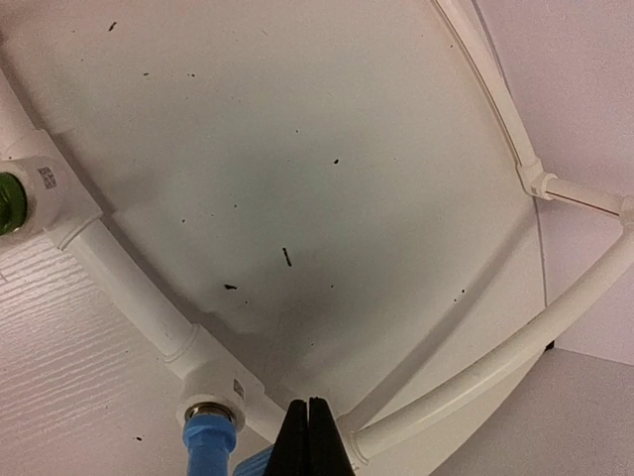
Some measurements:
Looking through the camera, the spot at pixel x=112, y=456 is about 0.178 m away.
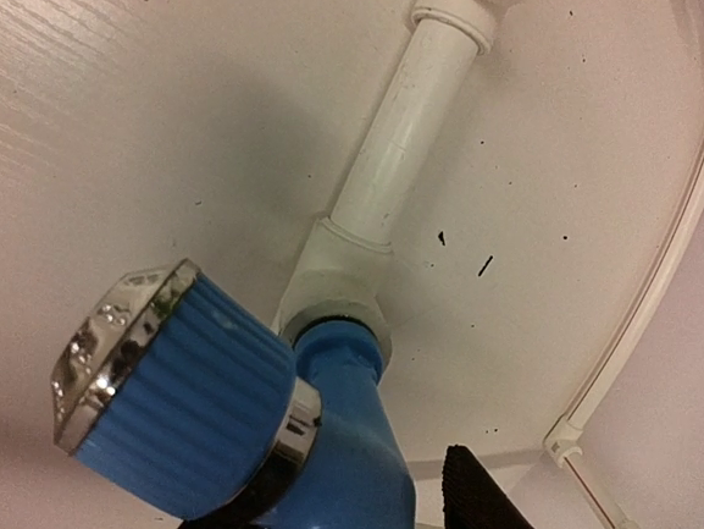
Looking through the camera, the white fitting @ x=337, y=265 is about 0.163 m away.
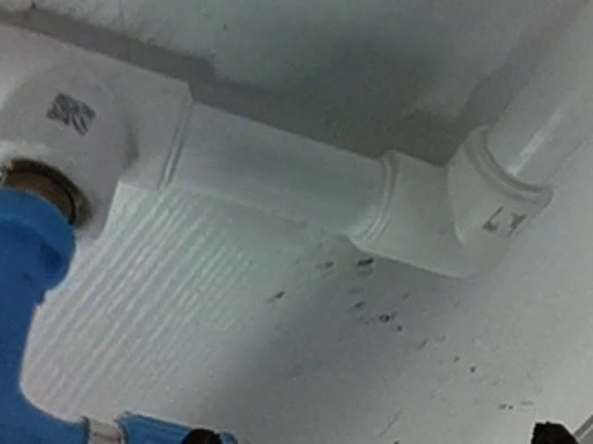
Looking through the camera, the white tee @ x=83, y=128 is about 0.151 m away.
